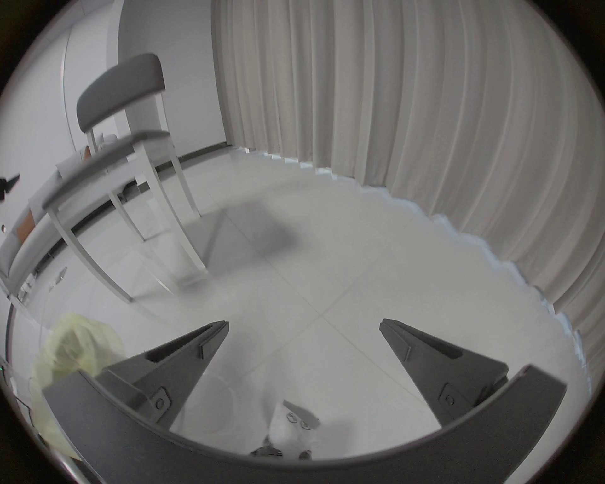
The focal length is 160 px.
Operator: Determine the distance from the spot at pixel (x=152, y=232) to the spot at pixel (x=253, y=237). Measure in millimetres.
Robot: 535mm
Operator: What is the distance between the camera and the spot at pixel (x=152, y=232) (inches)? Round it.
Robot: 24in
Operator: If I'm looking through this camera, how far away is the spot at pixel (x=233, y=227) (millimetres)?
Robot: 608mm
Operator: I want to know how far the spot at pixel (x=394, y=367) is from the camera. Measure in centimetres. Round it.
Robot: 25cm
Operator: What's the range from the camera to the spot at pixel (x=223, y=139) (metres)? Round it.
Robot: 2.06m
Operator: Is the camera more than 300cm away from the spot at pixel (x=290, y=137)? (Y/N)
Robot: N
